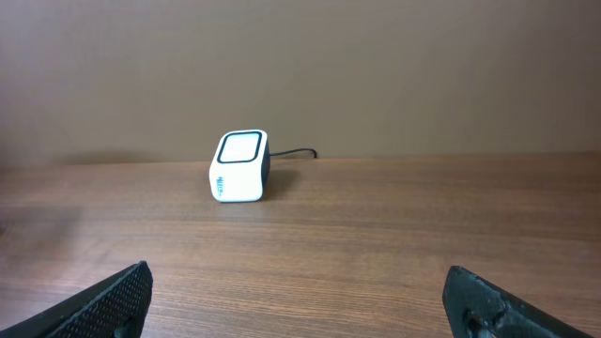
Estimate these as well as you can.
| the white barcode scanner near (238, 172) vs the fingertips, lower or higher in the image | higher |
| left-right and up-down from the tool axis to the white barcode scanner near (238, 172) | left: 3.9 inches, down: 5.5 inches |
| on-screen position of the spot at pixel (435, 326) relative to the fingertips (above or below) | below |
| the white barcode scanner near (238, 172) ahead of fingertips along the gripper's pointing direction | 14.8 inches |
